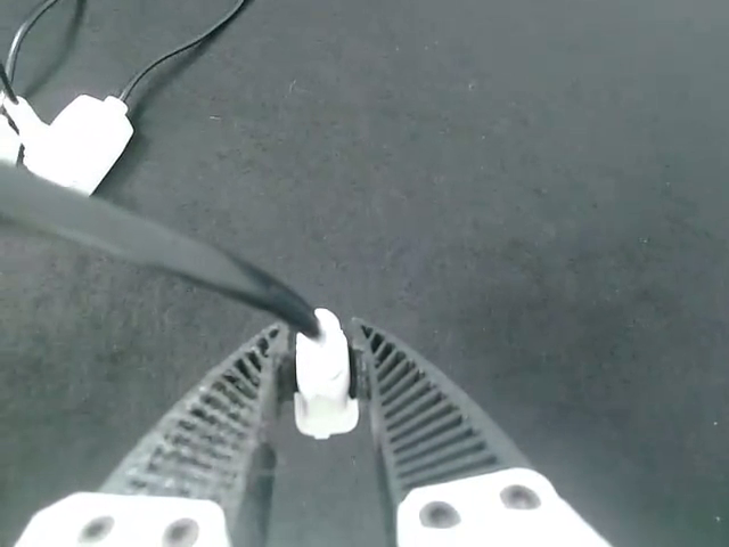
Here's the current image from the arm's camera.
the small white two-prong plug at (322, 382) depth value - 0.117 m.
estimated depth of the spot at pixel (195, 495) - 0.079 m.
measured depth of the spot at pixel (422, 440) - 0.091 m.
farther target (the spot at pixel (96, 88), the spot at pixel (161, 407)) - The spot at pixel (96, 88).
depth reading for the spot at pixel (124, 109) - 0.267 m.
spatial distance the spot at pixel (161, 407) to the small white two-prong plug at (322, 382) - 0.137 m.
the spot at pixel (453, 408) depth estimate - 0.097 m.
